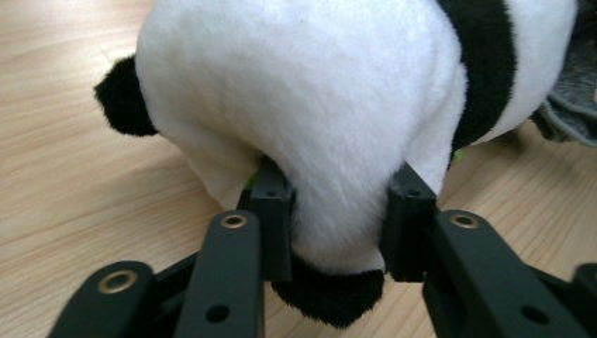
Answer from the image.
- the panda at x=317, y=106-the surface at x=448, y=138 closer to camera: The panda at x=317, y=106
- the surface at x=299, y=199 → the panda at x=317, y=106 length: 2.8 centimeters
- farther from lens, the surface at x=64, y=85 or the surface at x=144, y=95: The surface at x=64, y=85
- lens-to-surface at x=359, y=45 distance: 8.9 centimeters
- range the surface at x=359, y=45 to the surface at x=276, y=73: 2.6 centimeters
